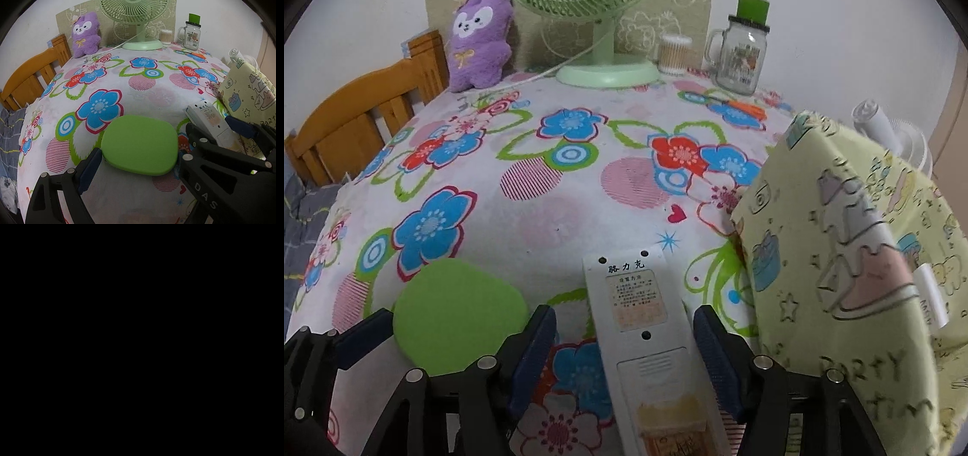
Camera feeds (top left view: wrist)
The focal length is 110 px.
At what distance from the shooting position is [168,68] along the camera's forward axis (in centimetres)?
23.6

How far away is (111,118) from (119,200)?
0.365 ft

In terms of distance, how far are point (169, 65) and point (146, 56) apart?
0.286 feet

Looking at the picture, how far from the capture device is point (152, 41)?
1.118 feet

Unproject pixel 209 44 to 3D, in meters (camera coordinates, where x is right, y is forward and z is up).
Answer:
(0.461, 0.442, 0.502)

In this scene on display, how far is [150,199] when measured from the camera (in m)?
0.090

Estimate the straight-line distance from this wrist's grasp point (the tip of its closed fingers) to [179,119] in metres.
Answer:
0.070

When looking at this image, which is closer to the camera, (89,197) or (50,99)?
(89,197)

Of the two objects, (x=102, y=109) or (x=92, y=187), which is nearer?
(x=92, y=187)

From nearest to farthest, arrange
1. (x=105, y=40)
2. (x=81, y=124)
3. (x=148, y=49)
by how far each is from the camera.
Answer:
(x=81, y=124) → (x=148, y=49) → (x=105, y=40)

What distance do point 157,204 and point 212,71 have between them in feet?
1.166

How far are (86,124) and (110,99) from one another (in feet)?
0.198

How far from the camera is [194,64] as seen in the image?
262mm

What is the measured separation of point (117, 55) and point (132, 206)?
1.250 ft

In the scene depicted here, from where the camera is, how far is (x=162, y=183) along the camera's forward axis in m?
0.100

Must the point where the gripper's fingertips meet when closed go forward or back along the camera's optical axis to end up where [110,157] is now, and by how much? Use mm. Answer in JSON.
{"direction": "back", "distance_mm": 25}

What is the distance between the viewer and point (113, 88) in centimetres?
19.3

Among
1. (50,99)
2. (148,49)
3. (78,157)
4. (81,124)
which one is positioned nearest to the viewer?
(78,157)

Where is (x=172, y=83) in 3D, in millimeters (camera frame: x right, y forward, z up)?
(67, 198, 76)

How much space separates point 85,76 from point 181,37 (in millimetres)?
496

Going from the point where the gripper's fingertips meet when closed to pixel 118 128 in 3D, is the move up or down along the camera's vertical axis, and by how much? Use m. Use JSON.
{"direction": "up", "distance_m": 0.025}

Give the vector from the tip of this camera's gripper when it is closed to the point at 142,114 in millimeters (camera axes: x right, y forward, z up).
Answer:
(6, 24, 43)

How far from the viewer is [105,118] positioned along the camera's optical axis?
15.3cm

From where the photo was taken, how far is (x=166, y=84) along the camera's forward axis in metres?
0.194

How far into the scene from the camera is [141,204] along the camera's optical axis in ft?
0.286

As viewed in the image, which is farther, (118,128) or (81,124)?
(81,124)

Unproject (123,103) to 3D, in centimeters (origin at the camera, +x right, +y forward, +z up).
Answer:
(-2.5, 16.9, 2.7)
